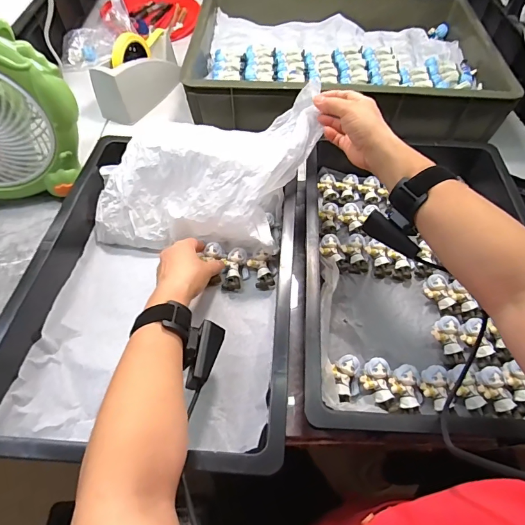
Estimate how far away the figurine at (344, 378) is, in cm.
43.7
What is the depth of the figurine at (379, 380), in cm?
43.5
